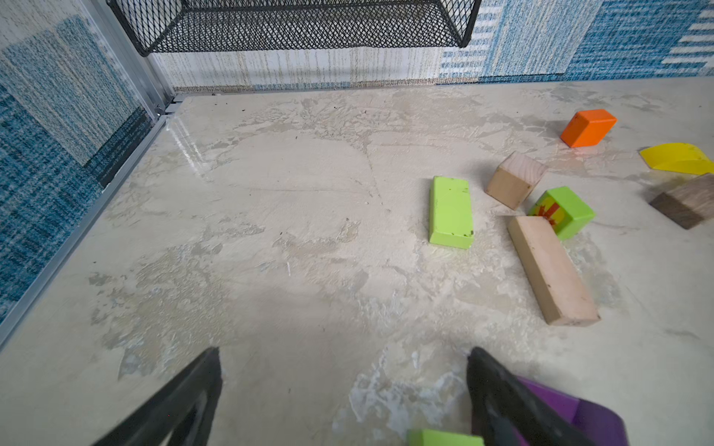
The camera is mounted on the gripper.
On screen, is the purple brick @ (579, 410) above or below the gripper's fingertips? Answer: Below
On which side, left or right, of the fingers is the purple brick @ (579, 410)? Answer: Right
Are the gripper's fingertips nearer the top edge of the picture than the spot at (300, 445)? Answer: Yes
